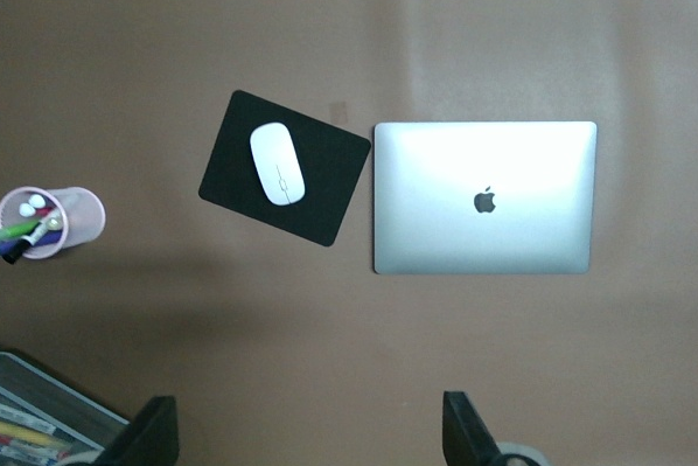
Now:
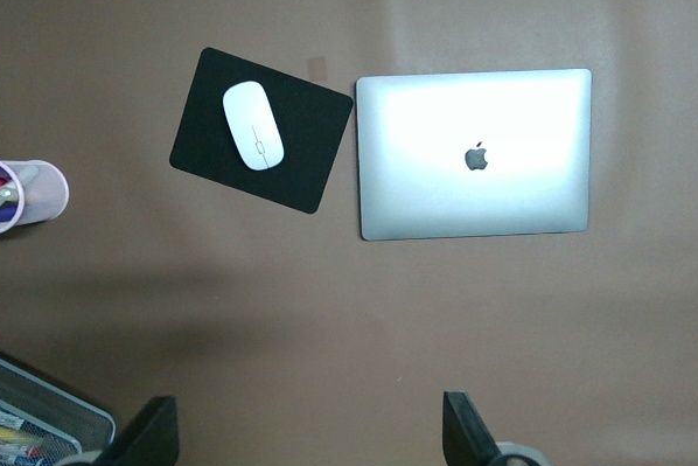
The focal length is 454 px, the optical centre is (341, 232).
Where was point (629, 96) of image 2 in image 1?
[633, 148]
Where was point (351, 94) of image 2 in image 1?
[370, 137]
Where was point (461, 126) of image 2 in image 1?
[472, 171]
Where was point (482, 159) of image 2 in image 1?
[490, 202]
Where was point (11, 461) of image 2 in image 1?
[43, 464]
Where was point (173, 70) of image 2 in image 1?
[205, 110]
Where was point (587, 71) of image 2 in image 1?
[593, 124]
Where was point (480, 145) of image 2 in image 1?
[489, 189]
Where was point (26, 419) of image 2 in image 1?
[57, 426]
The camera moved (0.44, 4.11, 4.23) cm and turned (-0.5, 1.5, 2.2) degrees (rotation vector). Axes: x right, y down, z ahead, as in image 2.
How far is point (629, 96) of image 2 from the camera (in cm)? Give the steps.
In image 1: (633, 148)
Lens distortion: small
With the camera's turn undone = (633, 148) rotated by (0.5, -1.5, -2.2) degrees = (614, 135)
Disparity in y = 135 - 96 = 39 px
Pixels from centre = 135 - 232 = -97 px
Depth = (focal length × move down - pixels from centre × move ahead) / disparity = (454 × 4.11 - (-97) × 4.23) / 39 = (1865.94 - (-410.31)) / 39 = 2276.25 / 39 = 58.4 cm
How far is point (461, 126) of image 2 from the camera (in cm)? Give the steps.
In image 1: (472, 171)
Lens distortion: small
With the camera's turn undone = (472, 171) rotated by (0.5, -1.5, -2.2) degrees = (457, 163)
Disparity in y = 163 - 126 = 37 px
Pixels from centre = 163 - 232 = -69 px
Depth = (focal length × move down - pixels from centre × move ahead) / disparity = (454 × 4.11 - (-69) × 4.23) / 37 = (1865.94 - (-291.87)) / 37 = 2157.81 / 37 = 58.3 cm
